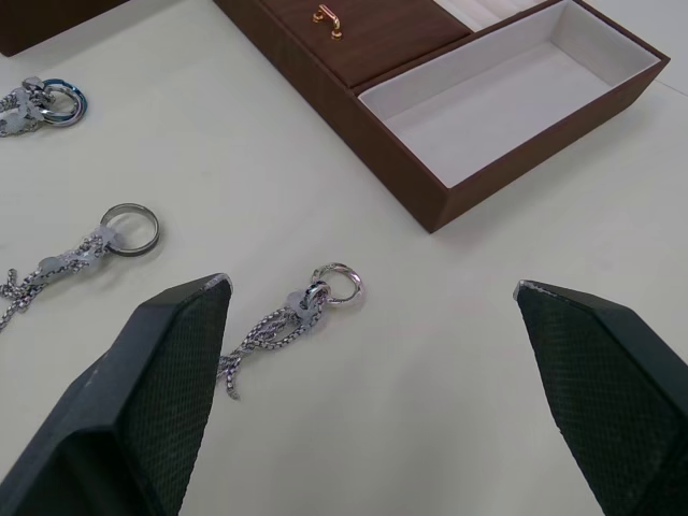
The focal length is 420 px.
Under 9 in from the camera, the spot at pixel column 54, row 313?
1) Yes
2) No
1
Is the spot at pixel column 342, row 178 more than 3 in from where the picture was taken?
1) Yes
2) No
1
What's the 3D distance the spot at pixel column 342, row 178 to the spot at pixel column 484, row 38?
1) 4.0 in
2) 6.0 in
1
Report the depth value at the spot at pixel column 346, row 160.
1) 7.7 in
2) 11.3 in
1
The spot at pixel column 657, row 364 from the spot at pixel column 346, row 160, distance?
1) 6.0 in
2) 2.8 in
1
